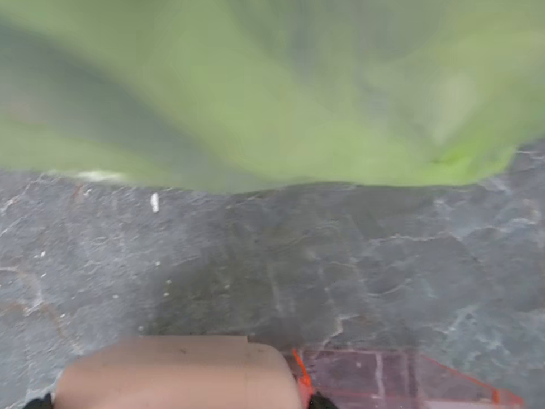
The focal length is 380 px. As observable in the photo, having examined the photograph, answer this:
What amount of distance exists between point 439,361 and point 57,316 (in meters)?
0.166

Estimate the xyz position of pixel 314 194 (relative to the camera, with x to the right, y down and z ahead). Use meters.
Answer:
(0.017, -0.004, 0.183)

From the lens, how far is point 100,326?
0.533ft

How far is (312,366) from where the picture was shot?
0.166 metres

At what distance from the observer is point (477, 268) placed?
180 millimetres

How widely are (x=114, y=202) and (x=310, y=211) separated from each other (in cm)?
9.5

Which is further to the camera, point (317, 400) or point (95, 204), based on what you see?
point (95, 204)

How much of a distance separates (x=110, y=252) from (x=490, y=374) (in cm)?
16.5

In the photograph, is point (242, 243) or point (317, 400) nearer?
point (317, 400)

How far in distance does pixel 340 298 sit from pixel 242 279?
4.2cm

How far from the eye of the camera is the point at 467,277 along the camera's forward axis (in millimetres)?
179

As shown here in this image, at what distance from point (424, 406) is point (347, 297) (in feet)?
0.151

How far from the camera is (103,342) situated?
0.161 m

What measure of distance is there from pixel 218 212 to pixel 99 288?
0.067 m

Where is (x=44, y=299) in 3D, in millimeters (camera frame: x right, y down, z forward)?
(-111, 44, 163)

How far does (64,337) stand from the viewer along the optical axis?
0.525ft

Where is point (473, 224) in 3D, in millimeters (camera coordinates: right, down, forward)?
(81, 8, 184)

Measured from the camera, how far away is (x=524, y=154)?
19.2 centimetres

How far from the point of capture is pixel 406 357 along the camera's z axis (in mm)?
170

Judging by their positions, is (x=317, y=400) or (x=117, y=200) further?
(x=117, y=200)

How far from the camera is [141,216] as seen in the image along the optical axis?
0.175 meters
